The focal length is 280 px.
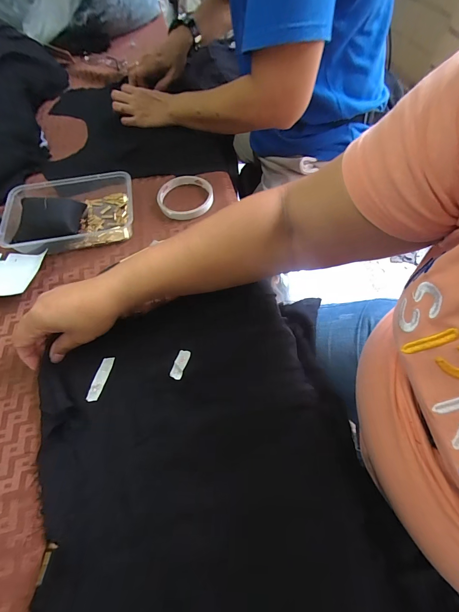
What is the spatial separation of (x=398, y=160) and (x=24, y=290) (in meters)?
0.415

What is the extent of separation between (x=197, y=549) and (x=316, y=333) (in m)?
0.348

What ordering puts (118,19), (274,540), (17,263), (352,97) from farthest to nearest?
(118,19) > (352,97) > (17,263) > (274,540)

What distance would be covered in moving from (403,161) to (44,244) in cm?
39.9

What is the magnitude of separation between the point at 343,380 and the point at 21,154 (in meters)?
0.645

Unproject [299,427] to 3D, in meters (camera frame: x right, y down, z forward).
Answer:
(0.070, 0.121, 0.281)

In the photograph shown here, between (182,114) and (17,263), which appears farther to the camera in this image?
(182,114)

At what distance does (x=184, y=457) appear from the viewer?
268mm

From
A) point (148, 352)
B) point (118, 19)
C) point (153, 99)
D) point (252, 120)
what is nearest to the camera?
point (148, 352)

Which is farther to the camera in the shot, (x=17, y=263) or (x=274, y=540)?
(x=17, y=263)

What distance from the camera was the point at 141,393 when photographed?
0.296m

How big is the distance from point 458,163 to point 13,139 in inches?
24.47

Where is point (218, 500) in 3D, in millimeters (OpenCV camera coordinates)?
(-10, 174, 253)

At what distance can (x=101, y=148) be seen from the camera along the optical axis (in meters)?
0.558

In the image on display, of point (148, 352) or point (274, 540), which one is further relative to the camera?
point (148, 352)

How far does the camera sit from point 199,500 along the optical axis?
0.254m

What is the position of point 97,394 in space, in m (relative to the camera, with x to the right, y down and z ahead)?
(-0.139, 0.093, 0.296)

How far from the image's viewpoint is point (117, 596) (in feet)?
0.745

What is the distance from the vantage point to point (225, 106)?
0.465 metres

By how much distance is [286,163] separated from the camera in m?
0.612

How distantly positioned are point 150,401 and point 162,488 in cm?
7.9

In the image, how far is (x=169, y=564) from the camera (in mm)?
236

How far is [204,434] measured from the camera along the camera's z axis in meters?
0.277
